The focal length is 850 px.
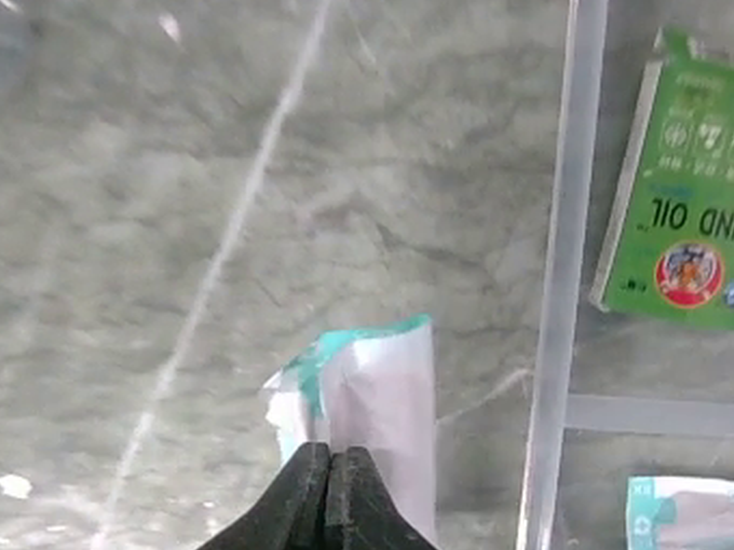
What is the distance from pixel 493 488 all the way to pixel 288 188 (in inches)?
3.76

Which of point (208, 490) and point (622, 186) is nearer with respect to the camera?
point (622, 186)

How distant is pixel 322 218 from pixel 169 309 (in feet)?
0.15

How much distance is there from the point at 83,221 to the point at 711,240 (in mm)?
154

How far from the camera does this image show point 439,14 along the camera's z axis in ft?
0.69

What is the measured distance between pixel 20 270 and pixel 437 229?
110mm

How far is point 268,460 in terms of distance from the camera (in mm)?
227

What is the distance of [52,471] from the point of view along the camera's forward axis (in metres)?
0.23

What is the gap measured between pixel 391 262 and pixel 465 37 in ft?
0.19

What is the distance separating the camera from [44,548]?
0.23m

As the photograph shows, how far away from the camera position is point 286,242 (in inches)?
8.67

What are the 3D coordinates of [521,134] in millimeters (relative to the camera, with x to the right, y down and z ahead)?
(38, -34, 214)

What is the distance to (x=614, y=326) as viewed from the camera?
0.711 feet

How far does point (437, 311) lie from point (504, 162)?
4.1 cm

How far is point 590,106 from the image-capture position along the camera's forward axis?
0.21 metres

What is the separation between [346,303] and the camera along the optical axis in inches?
8.70

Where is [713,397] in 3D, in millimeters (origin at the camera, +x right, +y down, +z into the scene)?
(90, 32, 217)

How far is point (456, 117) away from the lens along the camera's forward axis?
0.703ft

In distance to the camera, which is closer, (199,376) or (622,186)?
(622,186)

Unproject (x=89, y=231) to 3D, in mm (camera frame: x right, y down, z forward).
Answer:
(-72, -11, 223)
